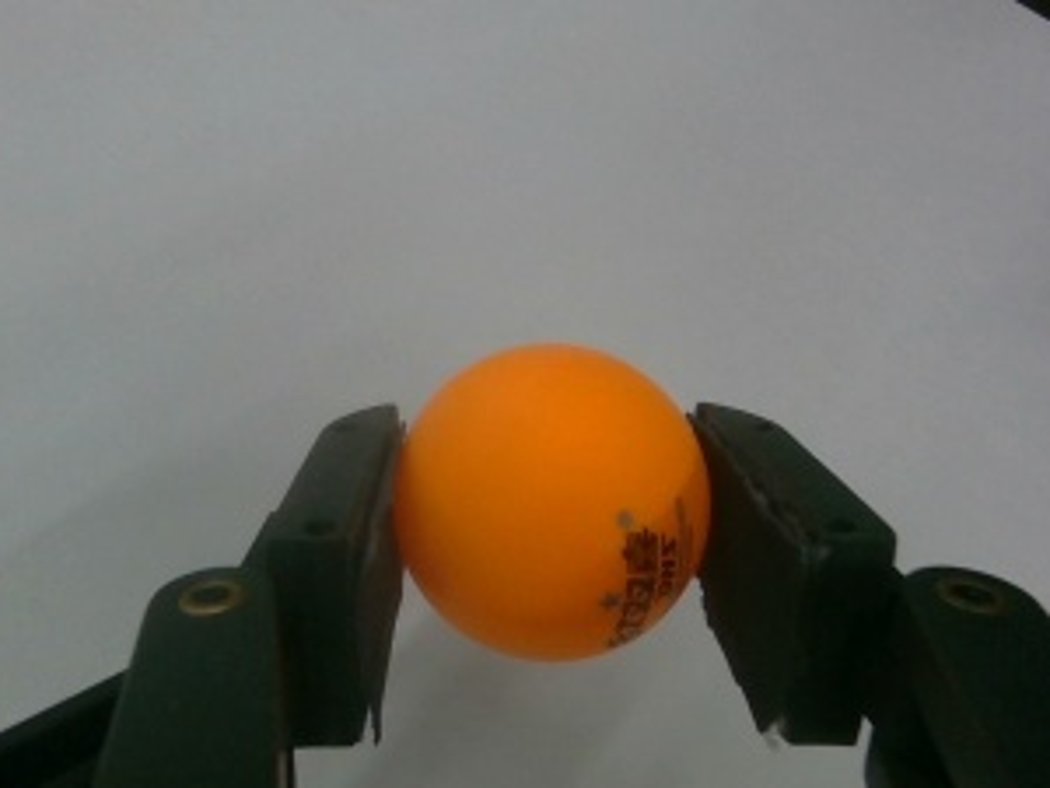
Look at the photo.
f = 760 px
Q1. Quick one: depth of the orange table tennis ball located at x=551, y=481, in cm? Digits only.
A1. 6.9

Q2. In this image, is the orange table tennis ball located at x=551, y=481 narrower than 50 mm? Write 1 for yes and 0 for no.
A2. 1

